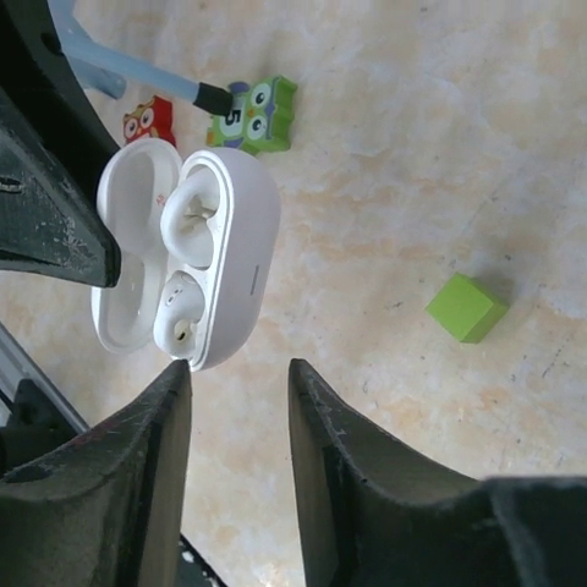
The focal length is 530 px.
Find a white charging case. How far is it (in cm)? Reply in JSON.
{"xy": [148, 171], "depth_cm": 14.0}
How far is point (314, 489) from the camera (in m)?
0.107
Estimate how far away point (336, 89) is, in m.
0.351
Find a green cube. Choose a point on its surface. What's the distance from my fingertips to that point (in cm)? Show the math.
Where the fingertips would meet: at (240, 370), depth ≈ 14.9 cm
Green cube: at (465, 308), depth ≈ 25.7 cm
Forward = object depth − fingertip depth = 25.7 − 14.9 = 10.8 cm
Right of the fingertips ≈ 10.6 cm
Down from the fingertips ≈ -1.5 cm
Distance = √(forward² + right² + down²) = √(10.8² + 10.6² + (-1.5)²) = 15.2 cm
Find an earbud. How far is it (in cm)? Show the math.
Position in the image: (191, 207)
Edge pixels: (183, 261), (195, 174)
Span in pixels = √((195 − 183)² + (261 − 174)²) = 88 px
Actual span ≈ 2.3 cm
Depth = focal length × actual span / span in pixels = 530 × 2.3 / 88 = 13.9 cm
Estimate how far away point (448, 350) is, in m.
0.285
